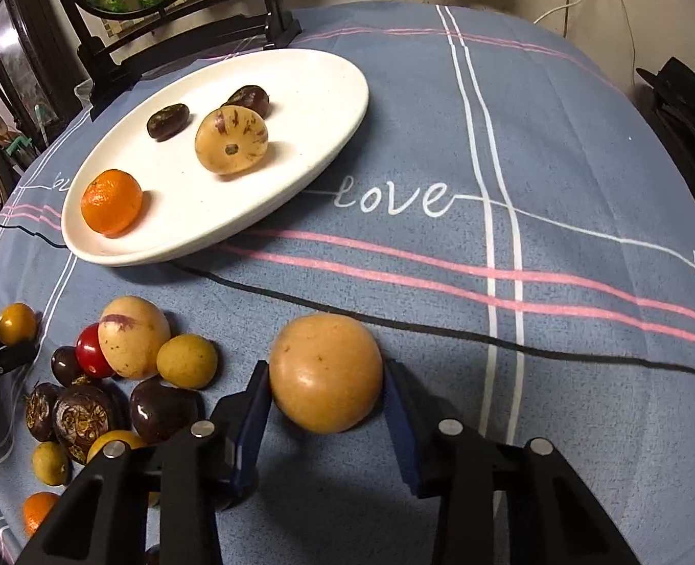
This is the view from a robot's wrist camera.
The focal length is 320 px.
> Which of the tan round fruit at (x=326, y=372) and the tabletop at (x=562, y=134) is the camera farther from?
tabletop
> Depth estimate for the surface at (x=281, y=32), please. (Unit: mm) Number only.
308
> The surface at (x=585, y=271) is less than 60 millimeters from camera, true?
No.
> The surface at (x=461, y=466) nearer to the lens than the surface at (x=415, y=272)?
Yes.
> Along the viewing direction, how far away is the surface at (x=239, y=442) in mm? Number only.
72
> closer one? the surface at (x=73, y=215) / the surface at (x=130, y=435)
surface at (x=130, y=435)
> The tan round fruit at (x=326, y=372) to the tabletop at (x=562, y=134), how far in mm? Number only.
227
